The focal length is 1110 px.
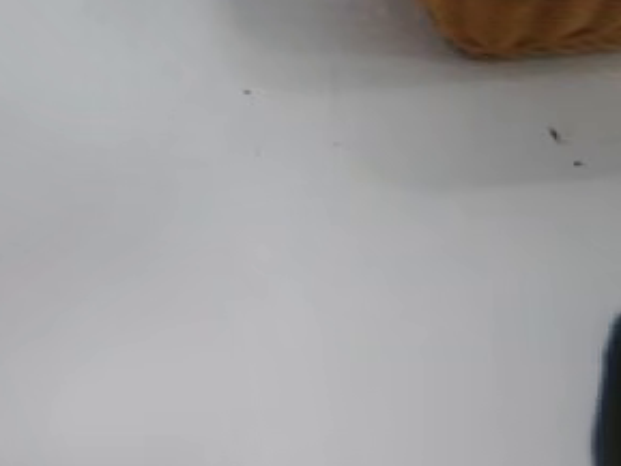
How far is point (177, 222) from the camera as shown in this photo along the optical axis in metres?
0.409

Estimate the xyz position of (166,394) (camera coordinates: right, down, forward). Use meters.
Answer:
(-0.048, 0.053, 0.370)

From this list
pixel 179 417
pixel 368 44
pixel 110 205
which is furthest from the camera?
pixel 368 44

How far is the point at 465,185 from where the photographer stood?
42.2 centimetres

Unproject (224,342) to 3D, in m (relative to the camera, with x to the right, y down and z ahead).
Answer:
(-0.030, 0.037, 0.382)

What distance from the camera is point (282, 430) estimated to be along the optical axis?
364mm

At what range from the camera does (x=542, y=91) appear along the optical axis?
450 mm

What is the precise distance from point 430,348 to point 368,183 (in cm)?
7.2

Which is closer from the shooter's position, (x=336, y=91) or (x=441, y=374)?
(x=441, y=374)

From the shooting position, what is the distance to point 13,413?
0.364 metres

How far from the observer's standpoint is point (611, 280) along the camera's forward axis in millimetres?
403

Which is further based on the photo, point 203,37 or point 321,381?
point 203,37

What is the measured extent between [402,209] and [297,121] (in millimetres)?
58

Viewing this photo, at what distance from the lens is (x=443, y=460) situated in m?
0.363

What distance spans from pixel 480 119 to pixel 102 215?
0.153 meters

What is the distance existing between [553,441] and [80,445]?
15.2 cm

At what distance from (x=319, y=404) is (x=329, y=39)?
167 millimetres

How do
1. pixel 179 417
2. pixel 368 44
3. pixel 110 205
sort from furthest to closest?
pixel 368 44
pixel 110 205
pixel 179 417

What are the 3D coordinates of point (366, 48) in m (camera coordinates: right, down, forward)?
(0.023, -0.077, 0.462)

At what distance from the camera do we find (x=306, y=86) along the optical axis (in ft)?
1.474

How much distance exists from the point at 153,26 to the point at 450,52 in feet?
0.412

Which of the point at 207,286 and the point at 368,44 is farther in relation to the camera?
the point at 368,44

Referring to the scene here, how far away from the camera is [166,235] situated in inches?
15.98
